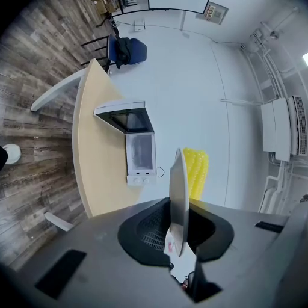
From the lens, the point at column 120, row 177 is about 62 centimetres away.
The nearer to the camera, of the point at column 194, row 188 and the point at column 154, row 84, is the point at column 194, row 188.
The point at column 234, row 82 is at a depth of 94 centimetres.
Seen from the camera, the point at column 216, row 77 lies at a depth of 99 centimetres.
